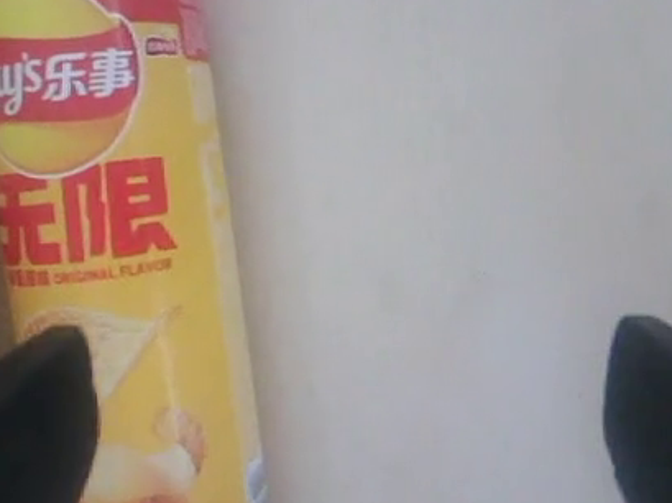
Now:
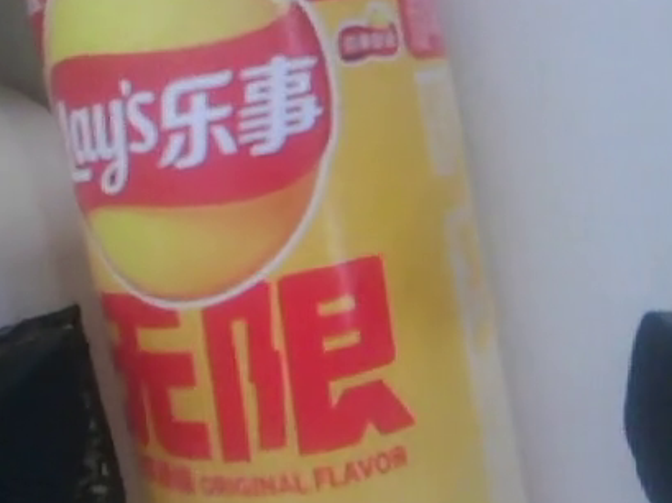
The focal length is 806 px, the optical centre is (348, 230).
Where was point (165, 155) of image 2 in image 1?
[45, 93]
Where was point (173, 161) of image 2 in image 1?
[50, 97]
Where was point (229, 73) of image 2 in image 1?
[84, 53]
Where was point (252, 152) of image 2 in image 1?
[95, 95]
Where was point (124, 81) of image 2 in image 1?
[24, 53]
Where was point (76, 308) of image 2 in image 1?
out of view
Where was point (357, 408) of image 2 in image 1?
[145, 234]
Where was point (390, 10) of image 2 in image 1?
[174, 32]
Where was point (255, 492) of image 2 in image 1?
[86, 280]
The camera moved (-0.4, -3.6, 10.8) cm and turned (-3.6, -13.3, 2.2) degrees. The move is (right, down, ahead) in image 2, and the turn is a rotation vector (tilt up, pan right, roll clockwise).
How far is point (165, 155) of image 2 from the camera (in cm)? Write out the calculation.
Same point in image 1: (45, 93)
Lens distortion: small
Without the rotation = (45, 93) rotated by (3.6, 13.3, -2.2) degrees = (237, 57)
Shift in y = 57 - 155 = -98 px
Pixels from centre = 57 - 230 = -173 px
Depth = (focal length * move down - pixels from centre * move ahead) / shift = (806 * (-3.6) - (-173) * 10.8) / (-98) = (-2901.6 - (-1868.4)) / (-98) = -1033.2 / (-98) = 10.5 cm
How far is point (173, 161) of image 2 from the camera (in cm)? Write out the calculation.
Same point in image 1: (50, 97)
Lens distortion: small
Without the rotation = (50, 97) rotated by (3.6, 13.3, -2.2) degrees = (241, 61)
Shift in y = 61 - 161 = -100 px
Pixels from centre = 61 - 230 = -169 px
Depth = (focal length * move down - pixels from centre * move ahead) / shift = (806 * (-3.6) - (-169) * 10.8) / (-100) = (-2901.6 - (-1825.2)) / (-100) = -1076.4 / (-100) = 10.8 cm
